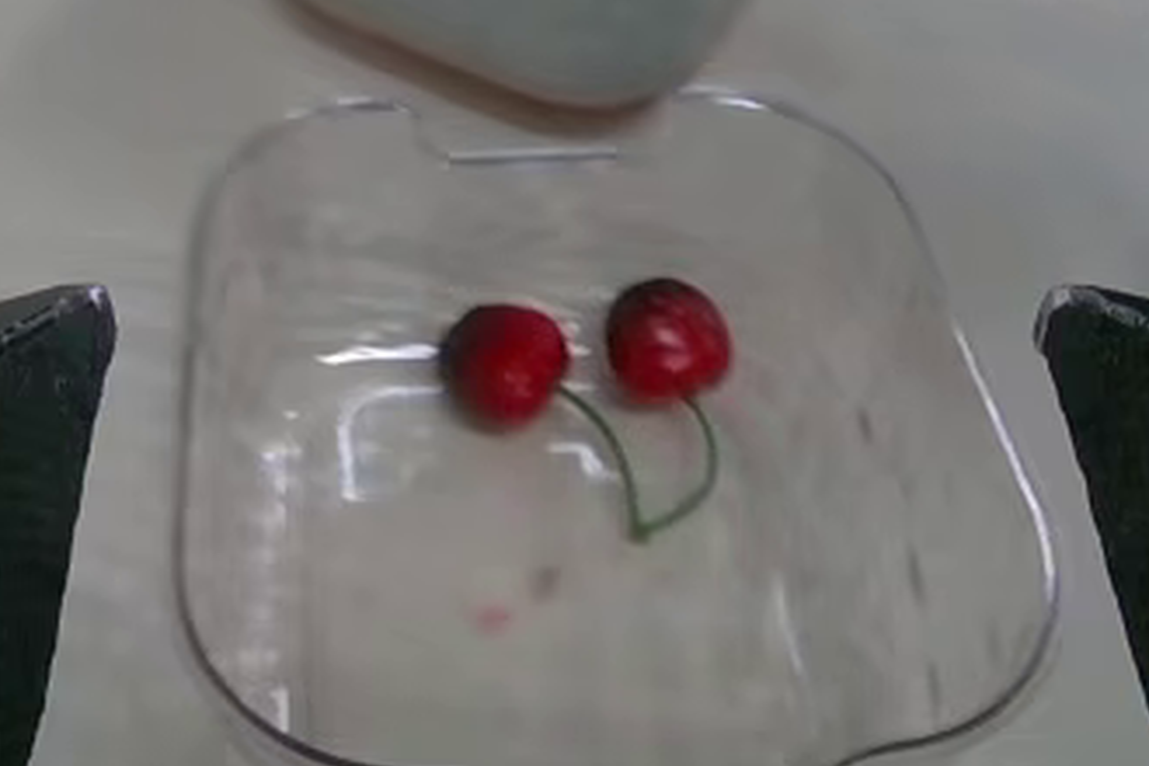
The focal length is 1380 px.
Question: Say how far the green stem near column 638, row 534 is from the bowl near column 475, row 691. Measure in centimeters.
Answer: approximately 5.4 cm

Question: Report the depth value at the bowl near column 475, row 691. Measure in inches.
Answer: approximately 11.2 in

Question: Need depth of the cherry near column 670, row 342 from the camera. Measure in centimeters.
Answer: approximately 32.4 cm

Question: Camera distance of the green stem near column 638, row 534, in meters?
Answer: approximately 0.312 m

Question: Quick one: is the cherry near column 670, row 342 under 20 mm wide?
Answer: no

